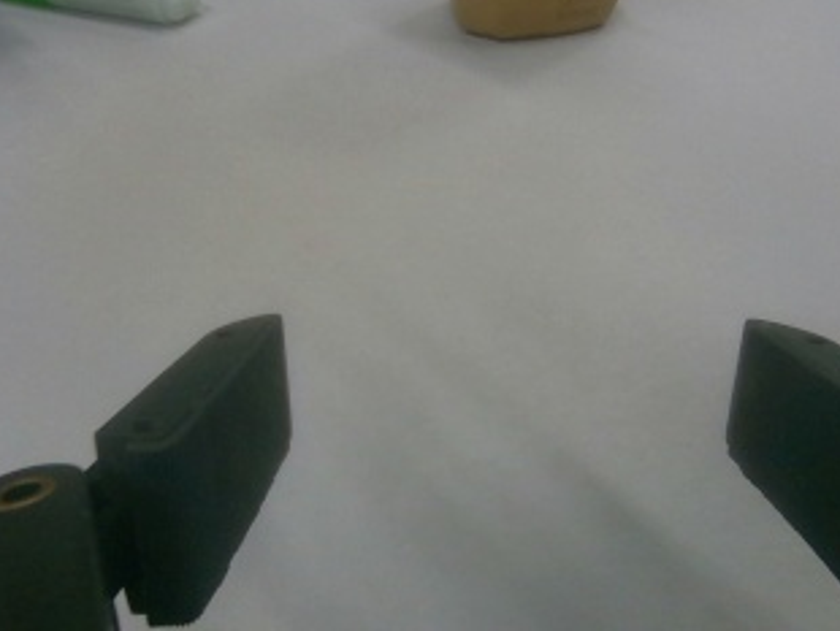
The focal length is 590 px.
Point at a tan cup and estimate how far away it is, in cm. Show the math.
Location: (521, 17)
Endpoints: (453, 10), (611, 10)
Size in the image = 611 − 453 = 158 px
Physical size ≈ 7.0 cm
Depth = focal length × physical size ÷ size in the image = 590 × 7.0 ÷ 158 = 26.1 cm
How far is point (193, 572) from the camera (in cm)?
6.9
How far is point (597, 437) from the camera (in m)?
0.142
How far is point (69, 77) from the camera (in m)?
0.256
